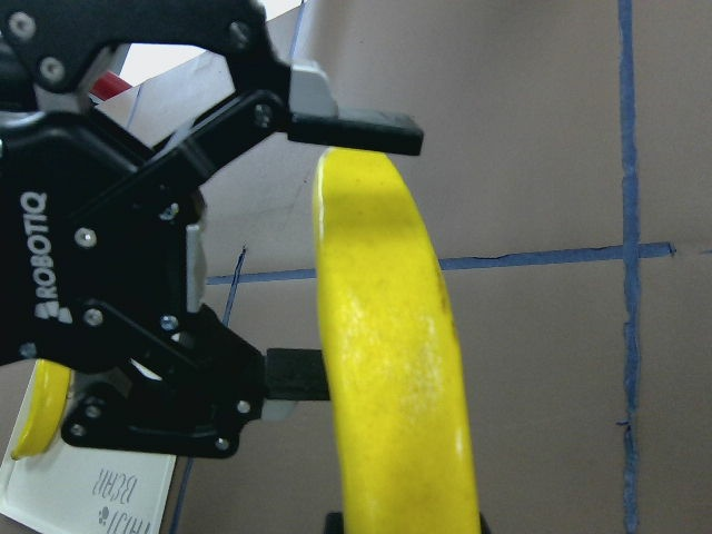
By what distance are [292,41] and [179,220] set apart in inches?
24.25

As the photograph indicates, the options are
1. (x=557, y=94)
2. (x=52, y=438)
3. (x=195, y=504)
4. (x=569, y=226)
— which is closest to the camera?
(x=569, y=226)

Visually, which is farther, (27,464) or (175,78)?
(175,78)

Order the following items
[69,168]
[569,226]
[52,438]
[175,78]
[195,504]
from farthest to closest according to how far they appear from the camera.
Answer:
1. [175,78]
2. [52,438]
3. [195,504]
4. [569,226]
5. [69,168]

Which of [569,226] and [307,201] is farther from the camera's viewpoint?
[307,201]

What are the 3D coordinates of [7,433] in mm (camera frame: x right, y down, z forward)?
(-520, 250, 761)

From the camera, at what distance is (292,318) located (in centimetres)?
50.2

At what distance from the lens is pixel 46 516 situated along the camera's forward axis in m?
0.620

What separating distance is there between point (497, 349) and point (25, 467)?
0.669 m

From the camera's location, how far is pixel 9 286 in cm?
13.8

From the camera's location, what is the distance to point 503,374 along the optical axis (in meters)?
0.360

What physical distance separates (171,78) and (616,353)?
2.677 feet

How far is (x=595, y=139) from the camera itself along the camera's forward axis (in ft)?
1.253

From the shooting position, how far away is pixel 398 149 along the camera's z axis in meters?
0.142

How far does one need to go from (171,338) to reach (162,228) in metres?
0.037

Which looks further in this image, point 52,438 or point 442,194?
point 52,438

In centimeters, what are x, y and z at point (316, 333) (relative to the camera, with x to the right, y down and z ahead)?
(-3.8, 6.2, 47.3)

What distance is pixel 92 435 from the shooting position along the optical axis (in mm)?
164

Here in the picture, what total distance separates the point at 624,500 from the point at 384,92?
0.418 metres

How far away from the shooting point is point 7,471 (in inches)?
27.97

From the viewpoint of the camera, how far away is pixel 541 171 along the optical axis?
399 millimetres

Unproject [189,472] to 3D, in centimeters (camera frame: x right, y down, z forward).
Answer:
(-16.6, 20.5, 50.8)

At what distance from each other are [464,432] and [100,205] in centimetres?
10.7
